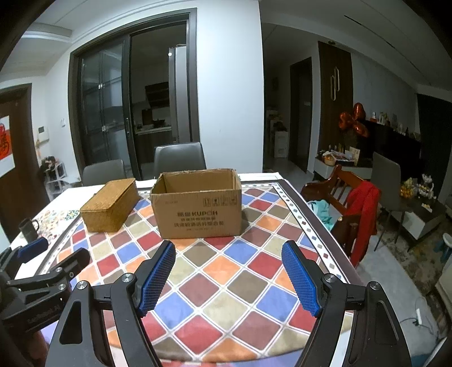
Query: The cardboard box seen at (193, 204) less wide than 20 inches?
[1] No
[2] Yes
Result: 2
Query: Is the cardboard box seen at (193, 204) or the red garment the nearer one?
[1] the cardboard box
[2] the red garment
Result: 1
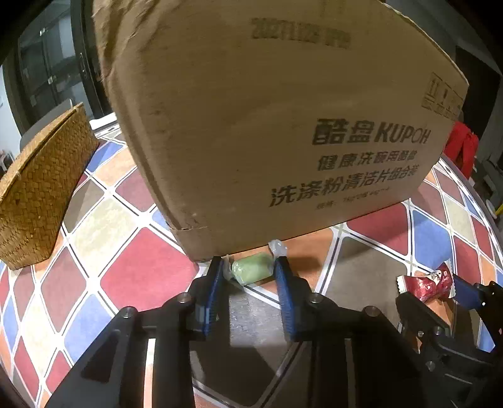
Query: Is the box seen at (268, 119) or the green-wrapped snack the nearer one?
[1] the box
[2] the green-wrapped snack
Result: 1
